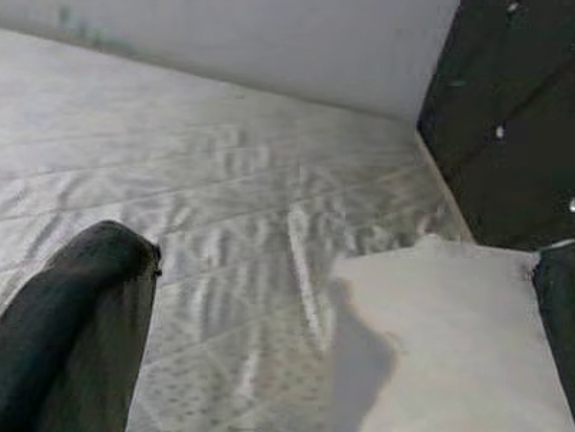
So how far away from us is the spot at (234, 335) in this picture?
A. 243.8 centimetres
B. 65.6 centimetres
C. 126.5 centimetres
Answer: B.
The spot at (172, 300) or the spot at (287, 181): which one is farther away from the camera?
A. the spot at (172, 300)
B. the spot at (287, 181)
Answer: B.
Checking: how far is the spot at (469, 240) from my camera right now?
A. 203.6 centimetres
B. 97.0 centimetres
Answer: B.
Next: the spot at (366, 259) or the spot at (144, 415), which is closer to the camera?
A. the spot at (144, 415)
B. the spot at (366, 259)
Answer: A.
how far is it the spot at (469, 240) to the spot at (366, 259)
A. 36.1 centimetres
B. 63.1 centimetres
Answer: A.
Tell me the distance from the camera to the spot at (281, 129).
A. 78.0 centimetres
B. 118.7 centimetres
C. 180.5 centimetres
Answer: B.
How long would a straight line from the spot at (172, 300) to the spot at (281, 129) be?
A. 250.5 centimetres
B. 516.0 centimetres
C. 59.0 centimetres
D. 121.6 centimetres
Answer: C.
